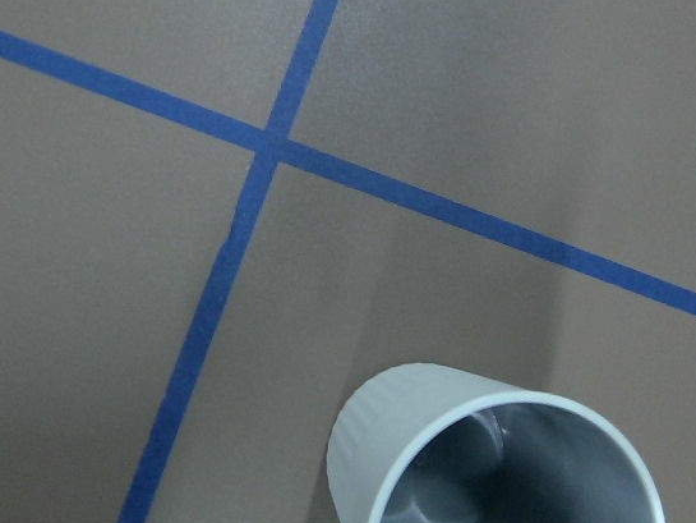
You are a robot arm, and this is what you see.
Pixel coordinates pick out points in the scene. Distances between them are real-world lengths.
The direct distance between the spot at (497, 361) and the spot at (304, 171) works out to 12 cm.
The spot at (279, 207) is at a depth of 24 cm.
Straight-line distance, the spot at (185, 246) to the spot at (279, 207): 4 cm.
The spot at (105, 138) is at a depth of 23 cm.
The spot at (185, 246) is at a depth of 24 cm.
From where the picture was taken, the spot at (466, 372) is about 24 cm away.
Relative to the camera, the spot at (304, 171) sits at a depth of 25 cm.
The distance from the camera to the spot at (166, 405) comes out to 23 cm.
